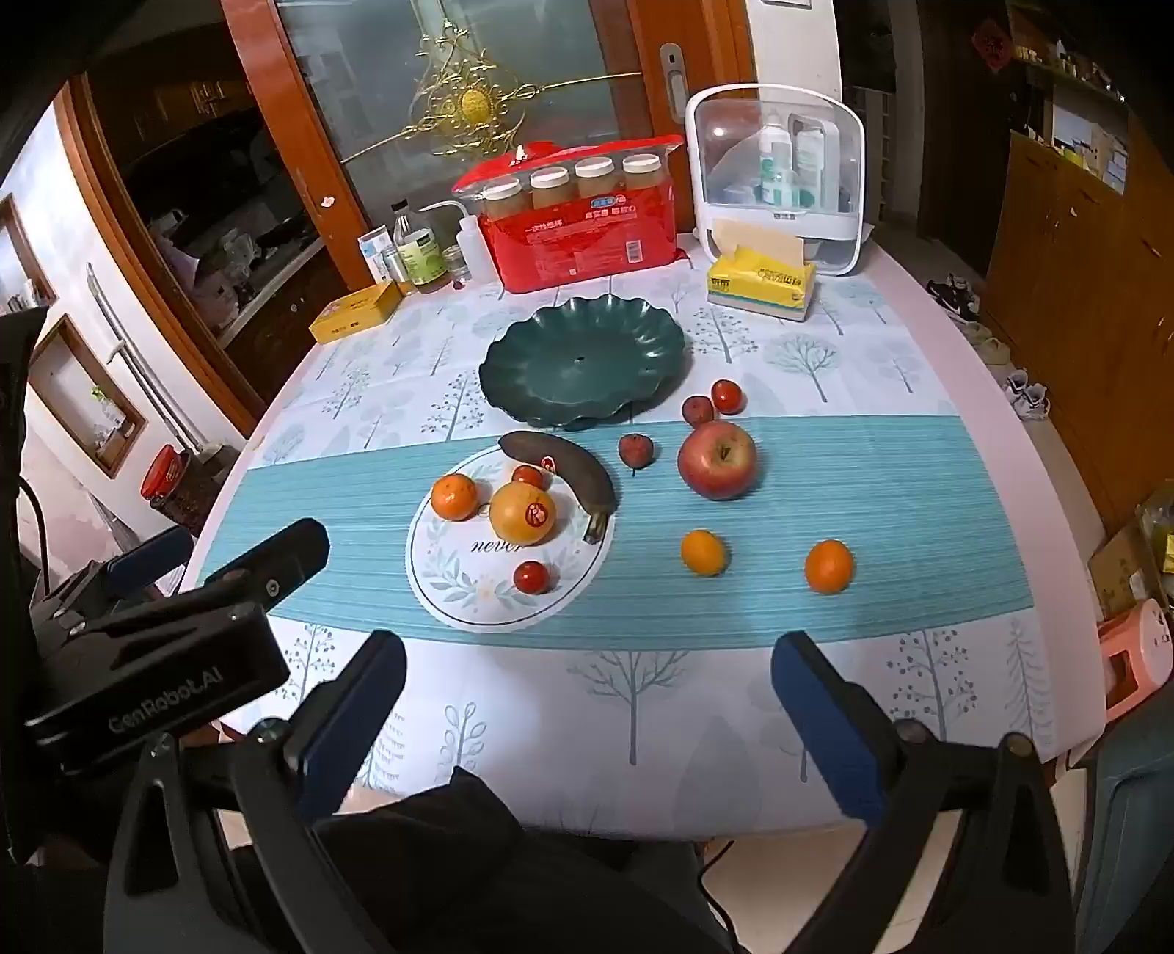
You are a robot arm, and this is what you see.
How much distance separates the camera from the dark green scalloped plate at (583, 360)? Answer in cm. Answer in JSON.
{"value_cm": 51.1}
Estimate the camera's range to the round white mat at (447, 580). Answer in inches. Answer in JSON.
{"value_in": 15.1}
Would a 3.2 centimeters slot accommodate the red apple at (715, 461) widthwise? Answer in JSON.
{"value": false}
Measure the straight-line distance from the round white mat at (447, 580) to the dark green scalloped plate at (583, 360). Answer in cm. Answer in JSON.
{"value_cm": 29.5}
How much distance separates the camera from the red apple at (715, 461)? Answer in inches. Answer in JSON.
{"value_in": 13.3}
